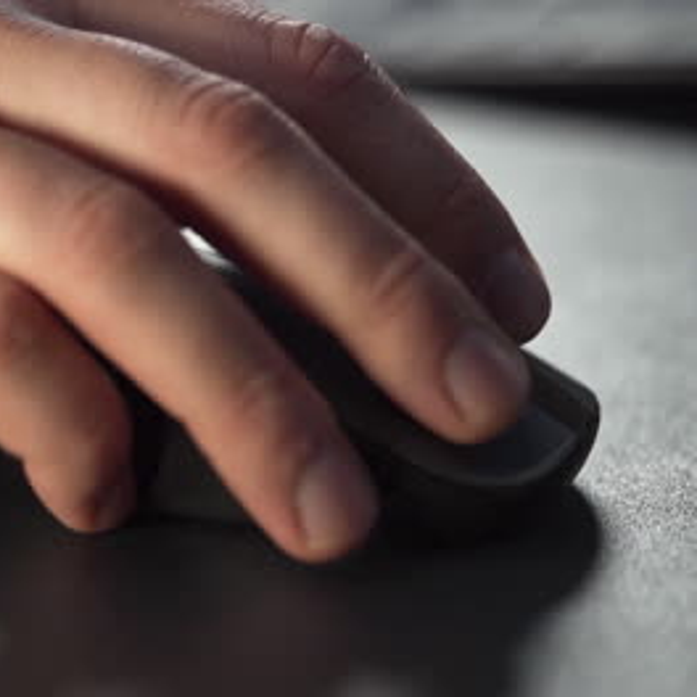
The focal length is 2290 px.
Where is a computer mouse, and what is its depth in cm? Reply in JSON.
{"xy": [386, 442], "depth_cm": 38.9}
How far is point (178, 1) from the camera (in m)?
0.463
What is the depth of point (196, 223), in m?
0.405
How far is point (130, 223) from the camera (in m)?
0.387
